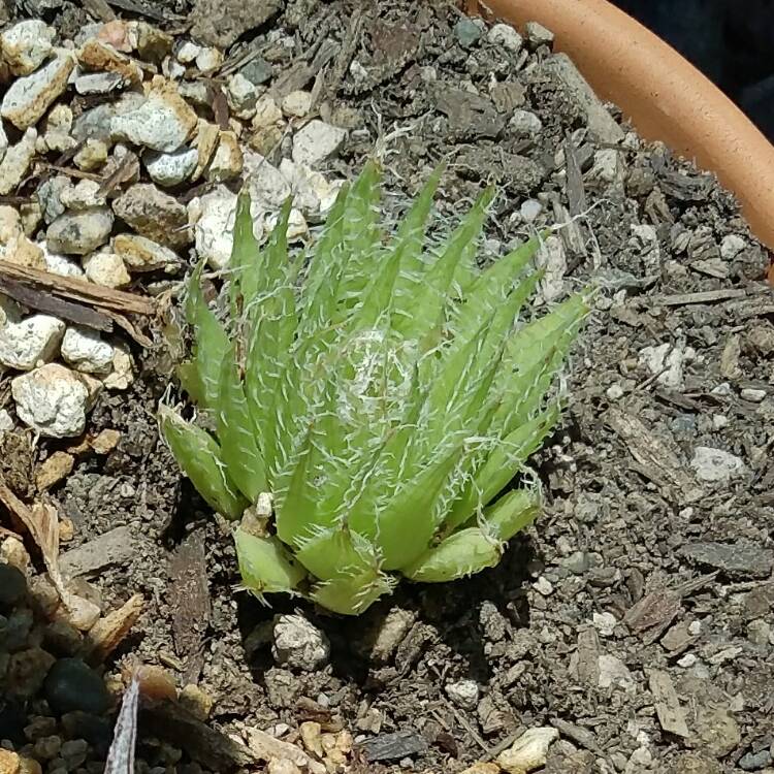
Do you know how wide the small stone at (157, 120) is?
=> 0.4 inches
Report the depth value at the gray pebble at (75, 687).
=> 7.6 inches
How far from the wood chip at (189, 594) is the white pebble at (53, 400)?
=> 1.1 inches
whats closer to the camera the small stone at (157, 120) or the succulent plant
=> the succulent plant
